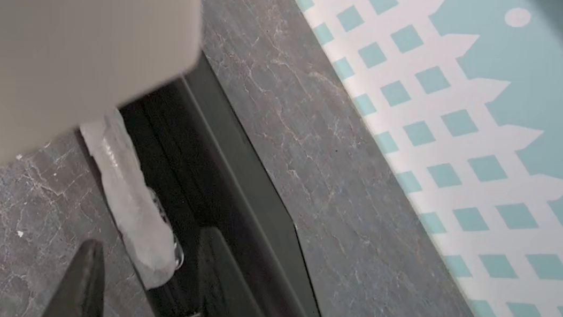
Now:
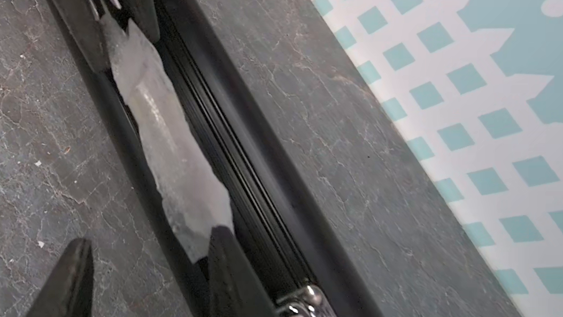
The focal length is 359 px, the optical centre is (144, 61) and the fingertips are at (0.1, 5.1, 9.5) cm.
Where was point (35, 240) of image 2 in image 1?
[15, 230]
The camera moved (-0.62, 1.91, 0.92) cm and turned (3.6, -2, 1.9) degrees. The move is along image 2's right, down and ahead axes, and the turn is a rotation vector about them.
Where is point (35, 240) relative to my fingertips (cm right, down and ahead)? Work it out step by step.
Same point in image 1: (15, 230)
Lens distortion: small
Without the rotation = (15, 230) rotated by (-3.6, 2, -1.9) degrees = (31, 260)
Parallax in y = 260 − 240 = 20 px
Pixels from centre = 260 − 61 = 199 px
Depth = (focal length × move down − pixels from centre × move ahead) / parallax = (359 × 1.91 − 199 × 0.92) / 20 = (685.69 − 183.08) / 20 = 502.61 / 20 = 25.1 cm
Right of the camera ≈ -7.6 cm
Down from the camera ≈ 11.7 cm
Offset = (right, down, depth) − fingertips = (-7.6, 11.7, 25.1) − (0.1, 5.1, 9.5) = (-7.7, 6.6, 15.6) cm
Between the fingers? no
